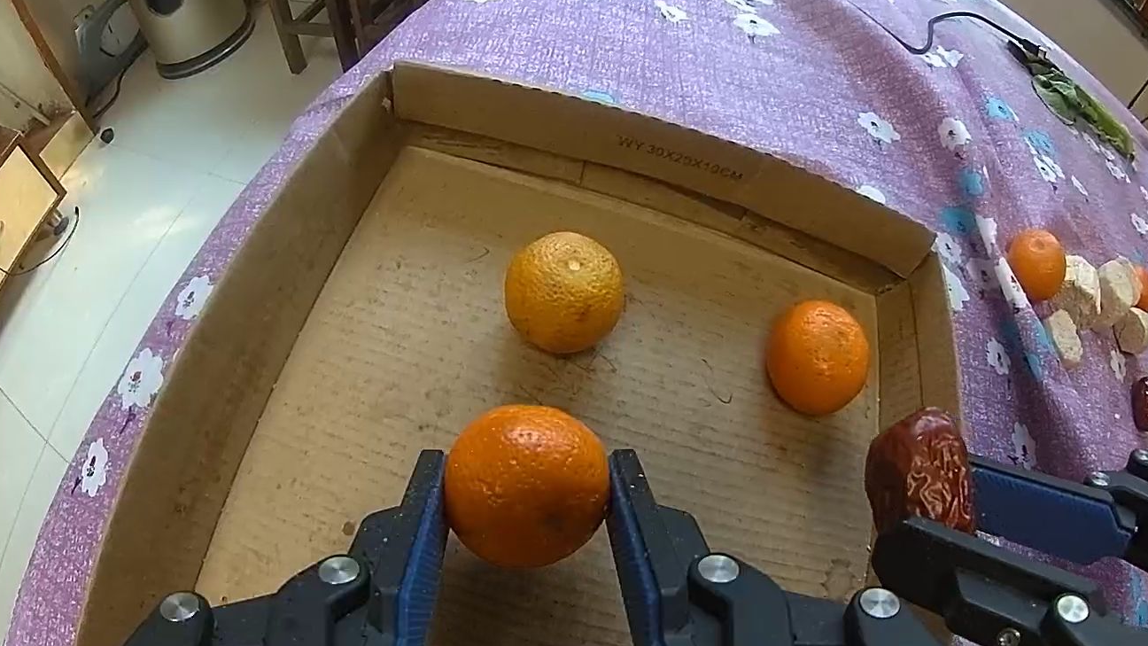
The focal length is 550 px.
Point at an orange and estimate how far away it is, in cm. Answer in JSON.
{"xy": [527, 486], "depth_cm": 10.0}
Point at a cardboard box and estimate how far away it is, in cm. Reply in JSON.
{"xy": [655, 149], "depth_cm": 16.4}
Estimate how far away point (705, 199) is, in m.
0.18
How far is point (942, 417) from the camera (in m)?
0.10
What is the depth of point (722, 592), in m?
0.07
